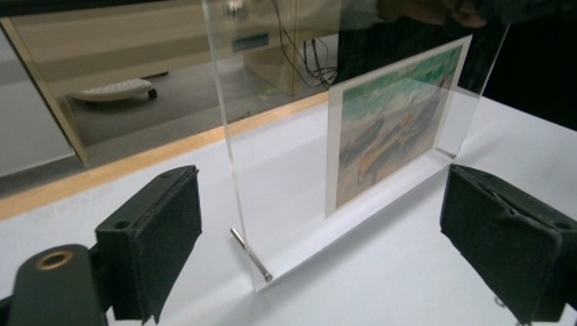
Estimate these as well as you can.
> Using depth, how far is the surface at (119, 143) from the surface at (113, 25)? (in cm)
approximately 55.3 centimetres
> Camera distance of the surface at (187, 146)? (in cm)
approximately 44.6 centimetres
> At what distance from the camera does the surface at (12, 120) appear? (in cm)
approximately 106.7 centimetres
